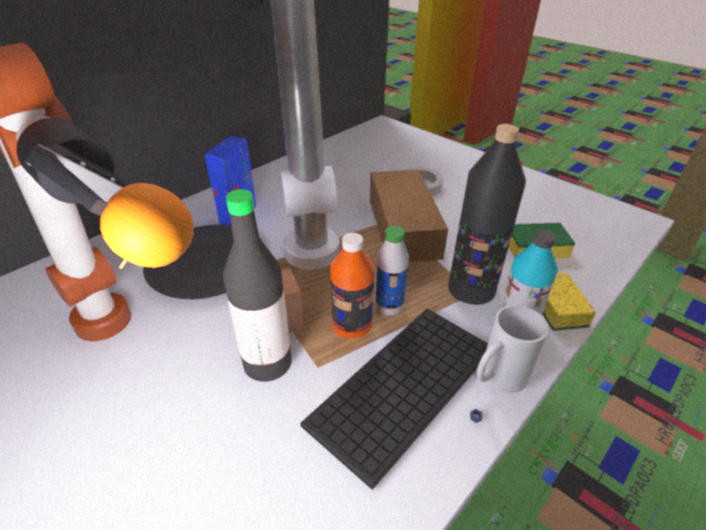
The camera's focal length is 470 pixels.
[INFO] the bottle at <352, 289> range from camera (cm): 70.5
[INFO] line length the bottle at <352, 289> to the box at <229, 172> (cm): 41.4
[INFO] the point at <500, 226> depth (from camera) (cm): 73.0
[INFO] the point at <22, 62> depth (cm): 49.3
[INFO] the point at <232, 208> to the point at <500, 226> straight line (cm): 41.6
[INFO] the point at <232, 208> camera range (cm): 54.0
